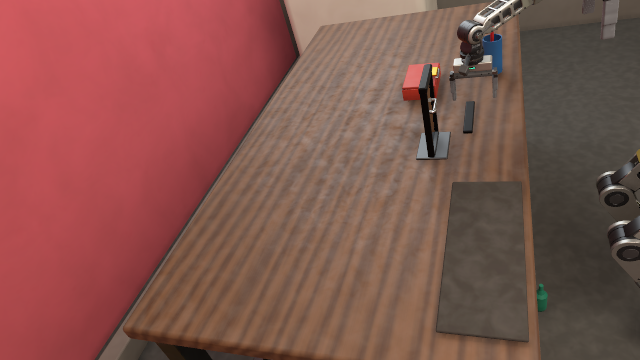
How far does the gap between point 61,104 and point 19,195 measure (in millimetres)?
431

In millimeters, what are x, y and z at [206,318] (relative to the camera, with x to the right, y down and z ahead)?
(-285, 348, 1167)

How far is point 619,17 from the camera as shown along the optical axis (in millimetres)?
3336

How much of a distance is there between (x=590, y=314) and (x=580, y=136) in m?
1.131

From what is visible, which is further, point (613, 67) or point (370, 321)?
point (613, 67)

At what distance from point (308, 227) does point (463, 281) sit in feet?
1.519

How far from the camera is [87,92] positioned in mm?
2135

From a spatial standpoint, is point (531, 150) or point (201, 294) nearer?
point (201, 294)

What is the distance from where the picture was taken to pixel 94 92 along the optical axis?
217.2 cm

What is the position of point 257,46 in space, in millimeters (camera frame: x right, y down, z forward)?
(-486, -1037, 3613)

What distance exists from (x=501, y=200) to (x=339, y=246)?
1.442 ft

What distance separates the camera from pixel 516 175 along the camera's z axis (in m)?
1.281

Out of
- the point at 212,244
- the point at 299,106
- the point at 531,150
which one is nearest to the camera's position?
the point at 212,244

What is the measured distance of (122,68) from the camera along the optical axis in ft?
7.652

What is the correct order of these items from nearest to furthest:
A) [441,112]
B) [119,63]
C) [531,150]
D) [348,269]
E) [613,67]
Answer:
[348,269] < [441,112] < [119,63] < [531,150] < [613,67]

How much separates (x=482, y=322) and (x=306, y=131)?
0.986m

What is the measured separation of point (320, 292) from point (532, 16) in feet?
10.553

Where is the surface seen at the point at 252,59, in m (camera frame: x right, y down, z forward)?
(-0.514, -0.917, 3.539)

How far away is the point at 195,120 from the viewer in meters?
2.880

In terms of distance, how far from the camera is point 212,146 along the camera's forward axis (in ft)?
9.992

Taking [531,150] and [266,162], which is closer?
[266,162]

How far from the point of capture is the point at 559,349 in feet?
5.466

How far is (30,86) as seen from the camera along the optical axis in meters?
1.879
